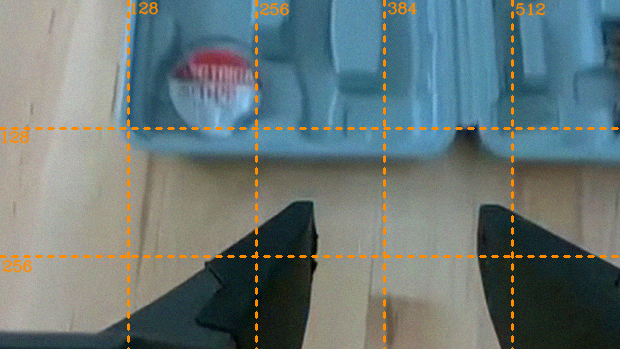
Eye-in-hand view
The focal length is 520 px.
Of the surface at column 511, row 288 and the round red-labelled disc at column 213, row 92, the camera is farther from the round red-labelled disc at column 213, row 92.
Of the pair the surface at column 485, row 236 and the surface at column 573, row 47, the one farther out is the surface at column 573, row 47.
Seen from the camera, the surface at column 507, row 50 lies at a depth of 21.5 centimetres.
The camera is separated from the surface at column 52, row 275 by 20.6 centimetres.
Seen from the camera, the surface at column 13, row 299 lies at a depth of 20.4 centimetres.
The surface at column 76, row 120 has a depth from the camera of 21.5 centimetres.
